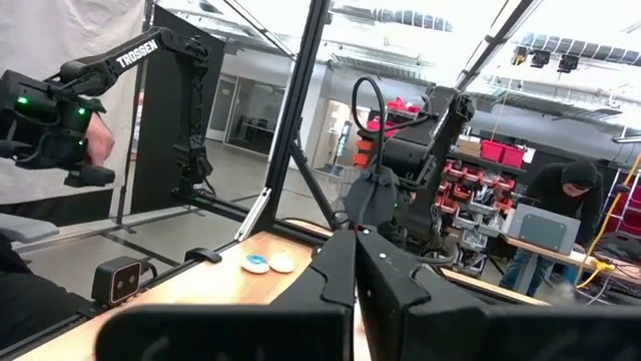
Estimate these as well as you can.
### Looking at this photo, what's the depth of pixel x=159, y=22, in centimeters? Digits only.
238

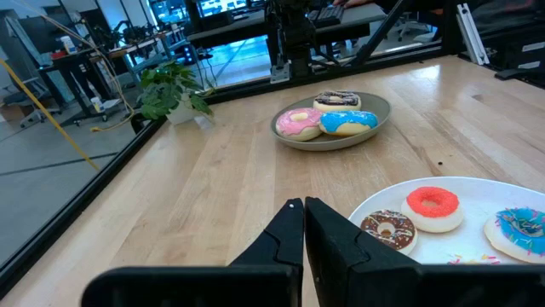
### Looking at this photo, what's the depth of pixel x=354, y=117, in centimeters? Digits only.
39

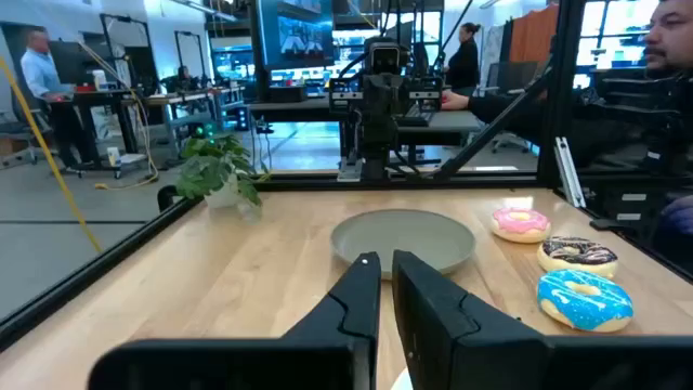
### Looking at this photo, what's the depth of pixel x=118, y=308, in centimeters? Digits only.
39

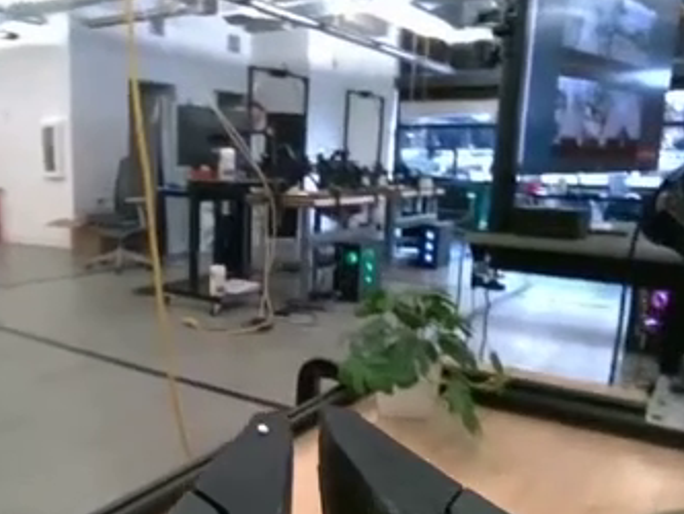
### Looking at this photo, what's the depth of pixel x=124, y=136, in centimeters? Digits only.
576

